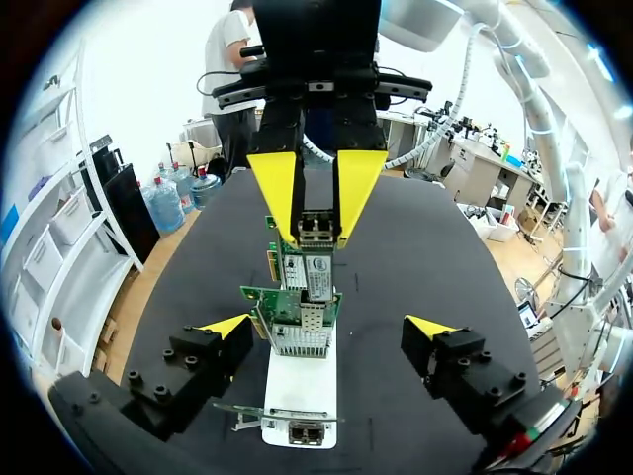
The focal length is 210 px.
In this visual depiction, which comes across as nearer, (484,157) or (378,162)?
(378,162)

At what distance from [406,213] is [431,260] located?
154mm

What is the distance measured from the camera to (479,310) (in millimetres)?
276

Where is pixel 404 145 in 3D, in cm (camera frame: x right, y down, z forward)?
(106.2, -131.4, 249.6)

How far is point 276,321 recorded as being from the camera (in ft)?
0.494

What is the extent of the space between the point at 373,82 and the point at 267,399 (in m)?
0.302

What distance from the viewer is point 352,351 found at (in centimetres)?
23.4

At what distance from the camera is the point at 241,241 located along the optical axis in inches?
14.40

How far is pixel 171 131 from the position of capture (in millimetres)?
1670

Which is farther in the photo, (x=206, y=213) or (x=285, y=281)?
(x=206, y=213)

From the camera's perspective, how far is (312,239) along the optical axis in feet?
0.326

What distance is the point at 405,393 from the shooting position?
7.48 inches

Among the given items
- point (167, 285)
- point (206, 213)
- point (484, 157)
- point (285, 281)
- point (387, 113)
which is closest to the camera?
point (285, 281)

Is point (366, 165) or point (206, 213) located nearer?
point (366, 165)

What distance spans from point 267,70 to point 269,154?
71mm

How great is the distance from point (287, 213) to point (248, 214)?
366 millimetres

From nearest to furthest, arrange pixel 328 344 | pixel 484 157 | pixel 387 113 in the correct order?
1. pixel 328 344
2. pixel 484 157
3. pixel 387 113

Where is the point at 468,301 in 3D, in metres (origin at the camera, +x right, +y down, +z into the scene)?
(0.248, 0.104, 0.291)

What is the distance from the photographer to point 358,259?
0.352 metres

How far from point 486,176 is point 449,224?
1.680 meters

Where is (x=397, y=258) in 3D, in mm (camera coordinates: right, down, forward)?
(127, 30, 360)

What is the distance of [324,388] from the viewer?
19.3 cm

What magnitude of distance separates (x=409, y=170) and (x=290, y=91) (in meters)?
1.803
